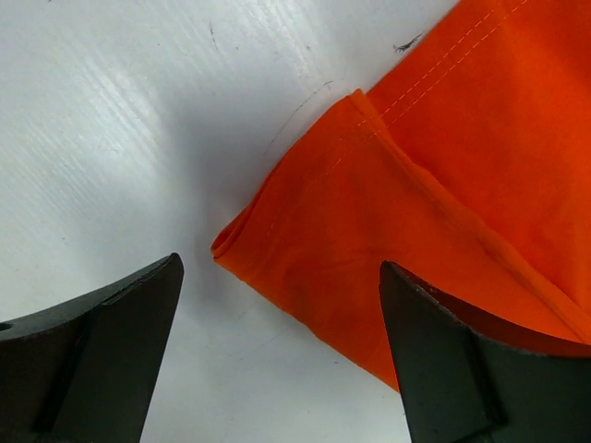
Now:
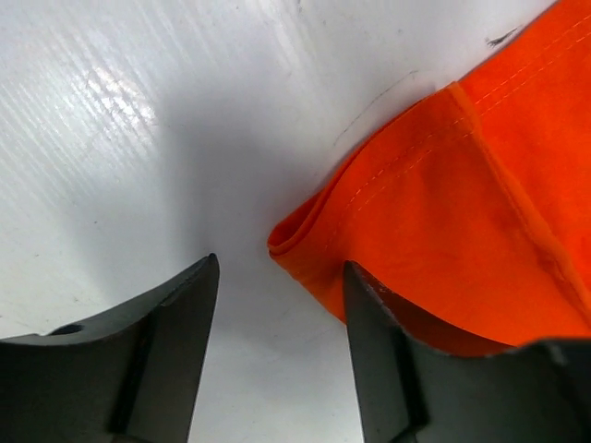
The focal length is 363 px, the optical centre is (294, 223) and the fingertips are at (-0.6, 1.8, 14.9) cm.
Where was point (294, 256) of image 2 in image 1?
[229, 257]
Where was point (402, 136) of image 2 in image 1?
[316, 142]
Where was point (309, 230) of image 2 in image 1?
[239, 234]
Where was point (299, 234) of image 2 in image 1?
[231, 239]
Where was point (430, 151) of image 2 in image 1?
[345, 154]
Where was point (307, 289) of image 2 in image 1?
[253, 288]
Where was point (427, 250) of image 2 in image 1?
[366, 247]
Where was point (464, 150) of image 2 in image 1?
[374, 150]
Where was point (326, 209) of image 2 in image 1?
[255, 215]
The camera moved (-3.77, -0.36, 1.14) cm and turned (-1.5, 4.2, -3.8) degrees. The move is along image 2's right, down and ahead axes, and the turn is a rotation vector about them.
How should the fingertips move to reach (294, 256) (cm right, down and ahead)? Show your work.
Match in image 1: (229, 257)
Lens distortion: small
Corrected for the turn = (229, 257) rotated by (1.5, -4.2, 3.8) degrees = (199, 243)
Disparity in x = 199 - 294 = -95 px
Pixels from centre = 199 - 294 = -95 px
Depth = (focal length * move right - pixels from centre * move ahead) / disparity = (363 * (-3.77) - (-95) * 1.14) / (-95) = (-1368.51 - (-108.3)) / (-95) = -1260.21 / (-95) = 13.3 cm
Right of the camera = (x - centre x) * depth / focal length = (294 - 294) * 13.3 / 363 = 0.0 cm
Down from the camera = (y - centre y) * depth / focal length = (256 - 223) * 13.3 / 363 = 1.2 cm
Offset = (right, down, depth) - fingertips = (0.0, 1.2, 13.3) - (-0.6, 1.8, 14.9) = (0.6, -0.6, -1.6) cm
Is that point where the fingertips would close? maybe
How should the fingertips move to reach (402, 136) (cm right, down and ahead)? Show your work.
Match in image 1: (316, 142)
Lens distortion: small
Corrected for the turn = (316, 142) rotated by (1.5, -4.2, 3.8) degrees = (295, 133)
Disparity in x = 295 - 402 = -107 px
Pixels from centre = 295 - 294 = 1 px
Depth = (focal length * move right - pixels from centre * move ahead) / disparity = (363 * (-3.77) - 1 * 1.14) / (-107) = (-1368.51 - 1.14) / (-107) = -1369.65 / (-107) = 12.8 cm
Right of the camera = (x - centre x) * depth / focal length = (402 - 294) * 12.8 / 363 = 3.8 cm
Down from the camera = (y - centre y) * depth / focal length = (136 - 223) * 12.8 / 363 = -3.1 cm
Offset = (right, down, depth) - fingertips = (3.8, -3.1, 12.8) - (-0.6, 1.8, 14.9) = (4.4, -4.9, -2.1) cm
Is that point where the fingertips would close? no
